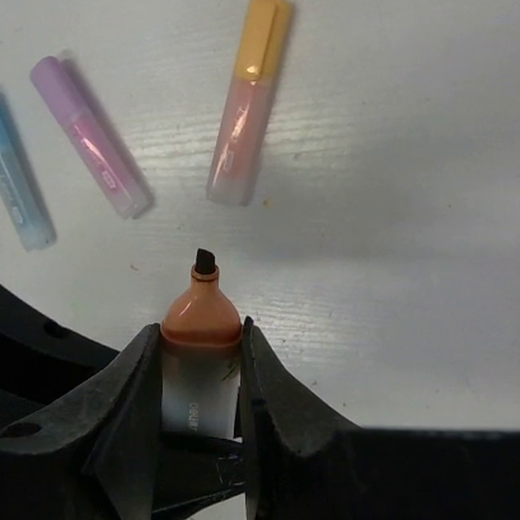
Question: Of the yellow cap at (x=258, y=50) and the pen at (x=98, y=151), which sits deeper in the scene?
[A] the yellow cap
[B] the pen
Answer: [B] the pen

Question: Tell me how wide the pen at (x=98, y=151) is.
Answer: 2.2 cm

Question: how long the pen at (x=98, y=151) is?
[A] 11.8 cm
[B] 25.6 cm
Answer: [A] 11.8 cm

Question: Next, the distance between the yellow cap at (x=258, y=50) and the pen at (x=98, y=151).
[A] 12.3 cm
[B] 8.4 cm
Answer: [A] 12.3 cm

